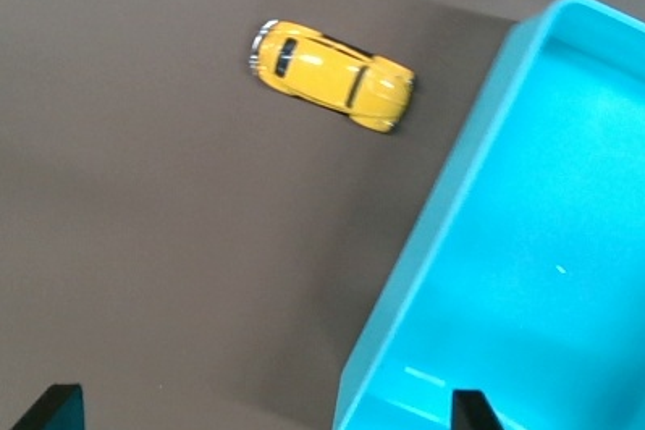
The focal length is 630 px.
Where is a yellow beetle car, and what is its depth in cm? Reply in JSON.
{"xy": [295, 59], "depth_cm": 41.2}
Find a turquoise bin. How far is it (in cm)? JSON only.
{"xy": [610, 269], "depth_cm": 46.2}
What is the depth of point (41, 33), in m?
0.444
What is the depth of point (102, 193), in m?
0.466
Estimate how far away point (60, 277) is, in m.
0.481
